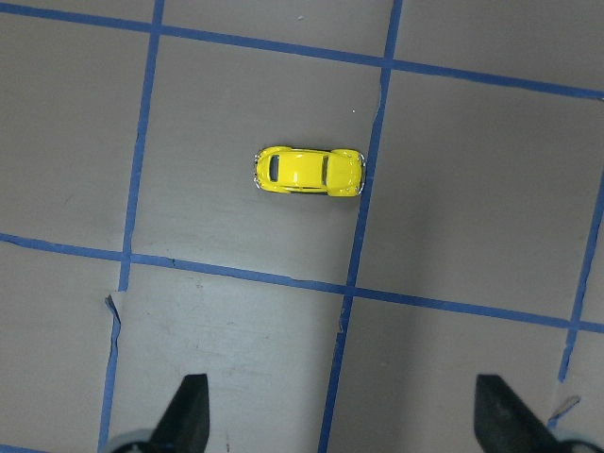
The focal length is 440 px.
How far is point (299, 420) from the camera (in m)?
0.48
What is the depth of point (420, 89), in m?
0.45
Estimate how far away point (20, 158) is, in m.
0.46
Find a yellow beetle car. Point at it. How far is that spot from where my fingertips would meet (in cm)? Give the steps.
Where the fingertips would meet: at (338, 385), depth ≈ 16.0 cm
Yellow beetle car: at (284, 169), depth ≈ 42.6 cm
Forward = object depth − fingertip depth = 42.6 − 16.0 = 26.6 cm
Right of the fingertips ≈ -3.2 cm
Down from the fingertips ≈ -11.5 cm
Distance = √(forward² + right² + down²) = √(26.6² + (-3.2)² + (-11.5)²) = 29.2 cm
